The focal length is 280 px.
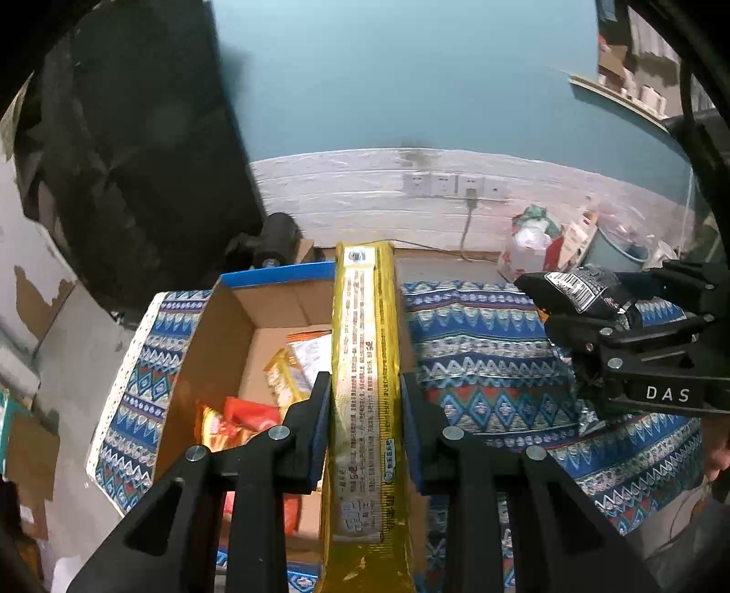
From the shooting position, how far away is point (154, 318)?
43.6cm

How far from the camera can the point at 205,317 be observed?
0.955ft

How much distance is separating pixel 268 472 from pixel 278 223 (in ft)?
3.093

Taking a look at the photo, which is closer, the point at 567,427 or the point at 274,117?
the point at 567,427

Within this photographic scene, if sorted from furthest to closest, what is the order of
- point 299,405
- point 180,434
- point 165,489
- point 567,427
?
point 567,427 → point 180,434 → point 299,405 → point 165,489

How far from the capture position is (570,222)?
0.744m

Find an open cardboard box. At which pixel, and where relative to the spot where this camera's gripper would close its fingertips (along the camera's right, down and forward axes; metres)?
[219,338], offset (-0.179, 0.004, 0.184)

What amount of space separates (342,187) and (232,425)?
80.6cm

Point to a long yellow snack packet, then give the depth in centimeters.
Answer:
[366,346], 12.4 centimeters

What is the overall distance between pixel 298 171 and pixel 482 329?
765 mm

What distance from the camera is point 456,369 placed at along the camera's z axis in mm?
313

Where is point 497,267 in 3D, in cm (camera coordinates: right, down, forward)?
(49.3, -14.8, 93.8)

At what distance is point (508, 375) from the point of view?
1.013 ft

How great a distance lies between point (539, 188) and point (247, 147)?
974mm

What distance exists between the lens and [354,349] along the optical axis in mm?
123

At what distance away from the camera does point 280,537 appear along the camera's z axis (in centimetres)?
4.4

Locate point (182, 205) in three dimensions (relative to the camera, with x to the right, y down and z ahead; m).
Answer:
(-0.449, -0.254, 0.559)

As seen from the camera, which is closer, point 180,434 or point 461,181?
point 180,434

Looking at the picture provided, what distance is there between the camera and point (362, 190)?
85.7cm

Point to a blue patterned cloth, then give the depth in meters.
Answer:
(483, 350), 0.328 meters
